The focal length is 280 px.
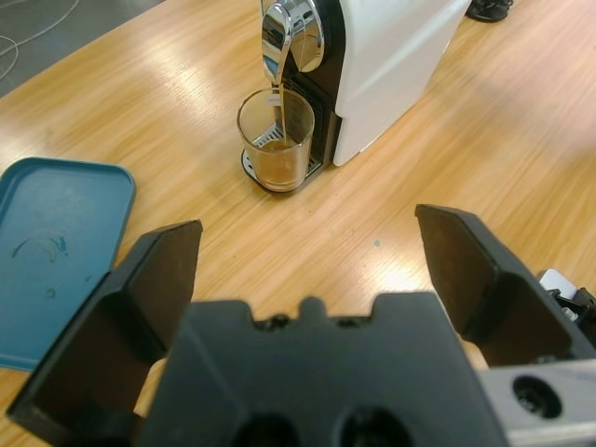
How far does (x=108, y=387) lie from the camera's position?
68 mm

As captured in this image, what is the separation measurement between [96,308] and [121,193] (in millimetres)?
336

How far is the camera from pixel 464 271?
0.273 ft

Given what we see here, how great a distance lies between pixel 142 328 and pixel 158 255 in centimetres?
2.2

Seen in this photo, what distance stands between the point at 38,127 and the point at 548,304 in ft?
1.77

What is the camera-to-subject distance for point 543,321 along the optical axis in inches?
2.43

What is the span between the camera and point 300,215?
347 millimetres

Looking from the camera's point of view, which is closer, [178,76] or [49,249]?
[49,249]

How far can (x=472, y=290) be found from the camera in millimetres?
78

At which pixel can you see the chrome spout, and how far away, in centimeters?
(289, 37), 20.0 centimeters

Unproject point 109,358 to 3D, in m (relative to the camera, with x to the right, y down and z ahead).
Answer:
(-0.049, 0.029, 0.069)

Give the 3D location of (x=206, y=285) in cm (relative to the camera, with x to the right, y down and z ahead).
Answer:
(-11.2, 5.0, 31.6)

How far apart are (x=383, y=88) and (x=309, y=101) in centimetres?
7.6

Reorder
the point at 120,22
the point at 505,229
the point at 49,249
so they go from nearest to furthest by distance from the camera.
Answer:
the point at 49,249
the point at 505,229
the point at 120,22

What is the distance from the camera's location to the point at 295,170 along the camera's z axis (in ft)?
1.00

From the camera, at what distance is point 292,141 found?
13.60 inches

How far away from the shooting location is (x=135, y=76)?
397 mm

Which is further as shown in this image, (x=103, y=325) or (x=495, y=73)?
(x=495, y=73)

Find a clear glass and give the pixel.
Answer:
(276, 140)
